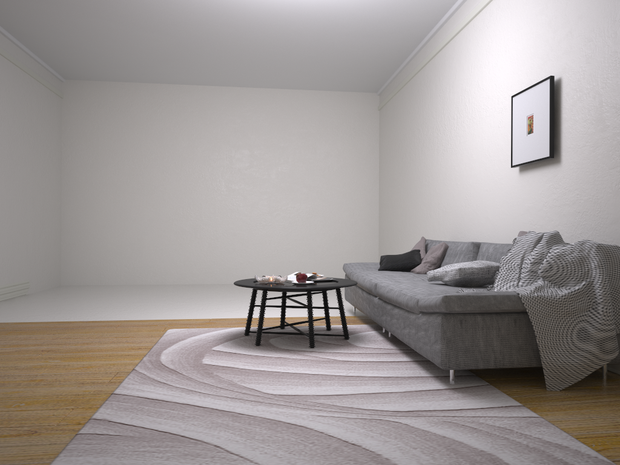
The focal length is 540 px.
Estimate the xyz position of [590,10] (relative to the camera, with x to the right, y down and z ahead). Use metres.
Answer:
(1.65, -1.42, 3.42)

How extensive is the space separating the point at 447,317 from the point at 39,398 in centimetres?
207

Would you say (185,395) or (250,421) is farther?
(185,395)

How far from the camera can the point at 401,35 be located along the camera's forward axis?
6.46 m

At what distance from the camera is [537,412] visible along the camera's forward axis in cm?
244

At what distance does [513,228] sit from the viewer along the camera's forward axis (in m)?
4.40

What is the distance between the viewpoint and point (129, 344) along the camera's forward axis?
12.8 ft

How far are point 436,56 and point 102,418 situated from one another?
212 inches

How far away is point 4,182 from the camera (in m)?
6.44

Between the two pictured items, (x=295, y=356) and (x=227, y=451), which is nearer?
(x=227, y=451)

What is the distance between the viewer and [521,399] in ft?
8.63

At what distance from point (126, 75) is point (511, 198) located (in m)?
6.27

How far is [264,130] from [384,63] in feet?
7.71

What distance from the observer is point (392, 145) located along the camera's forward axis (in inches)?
324

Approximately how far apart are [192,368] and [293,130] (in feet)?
20.5

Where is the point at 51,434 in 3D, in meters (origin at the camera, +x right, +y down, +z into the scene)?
(-1.12, 0.81, 2.15)

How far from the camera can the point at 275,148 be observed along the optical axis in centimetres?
885

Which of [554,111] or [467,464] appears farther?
[554,111]

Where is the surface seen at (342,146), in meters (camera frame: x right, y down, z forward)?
(0.19, -1.45, 9.02)

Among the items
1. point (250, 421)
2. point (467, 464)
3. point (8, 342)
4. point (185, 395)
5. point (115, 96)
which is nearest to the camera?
point (467, 464)

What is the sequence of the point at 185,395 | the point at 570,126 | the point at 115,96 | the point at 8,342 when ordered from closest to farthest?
the point at 185,395 < the point at 570,126 < the point at 8,342 < the point at 115,96

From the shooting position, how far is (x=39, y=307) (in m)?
5.91

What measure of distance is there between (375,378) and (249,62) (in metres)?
5.73
